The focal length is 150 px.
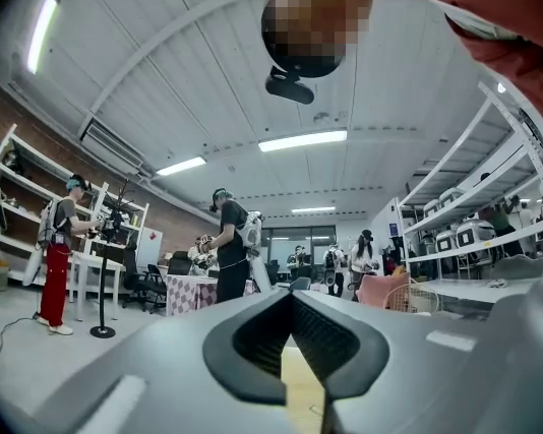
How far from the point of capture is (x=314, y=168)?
2957 millimetres

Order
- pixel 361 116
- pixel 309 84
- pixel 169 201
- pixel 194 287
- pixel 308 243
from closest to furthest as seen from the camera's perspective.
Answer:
pixel 194 287 → pixel 309 84 → pixel 361 116 → pixel 169 201 → pixel 308 243

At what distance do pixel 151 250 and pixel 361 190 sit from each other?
17.292ft

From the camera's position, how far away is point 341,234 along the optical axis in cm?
516.0

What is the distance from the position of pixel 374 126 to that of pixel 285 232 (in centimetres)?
457.8

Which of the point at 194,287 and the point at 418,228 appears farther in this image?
the point at 418,228

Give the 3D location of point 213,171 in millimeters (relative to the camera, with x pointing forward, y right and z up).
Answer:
(3269, -1302, 1006)

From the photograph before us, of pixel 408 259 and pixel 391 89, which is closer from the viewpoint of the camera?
pixel 391 89

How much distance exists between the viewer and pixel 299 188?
3.802 m

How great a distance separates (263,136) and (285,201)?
93.07 inches

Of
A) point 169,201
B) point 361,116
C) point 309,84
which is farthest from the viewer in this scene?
point 169,201

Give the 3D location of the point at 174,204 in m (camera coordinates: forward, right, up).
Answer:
(4.152, -2.829, 0.351)

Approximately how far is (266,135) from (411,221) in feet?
19.606

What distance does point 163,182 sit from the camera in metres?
3.727

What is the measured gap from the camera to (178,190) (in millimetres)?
4163

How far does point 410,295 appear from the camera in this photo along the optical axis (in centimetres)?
147.9

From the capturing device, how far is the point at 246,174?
3.348 meters

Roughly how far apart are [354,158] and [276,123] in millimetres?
1575

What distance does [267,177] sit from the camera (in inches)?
134.01

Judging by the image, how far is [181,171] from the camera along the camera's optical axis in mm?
3261

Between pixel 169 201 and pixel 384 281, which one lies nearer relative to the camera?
pixel 384 281

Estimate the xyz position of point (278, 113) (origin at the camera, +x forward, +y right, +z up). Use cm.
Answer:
(183.5, 6.5, 139.1)

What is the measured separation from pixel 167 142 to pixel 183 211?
2678mm
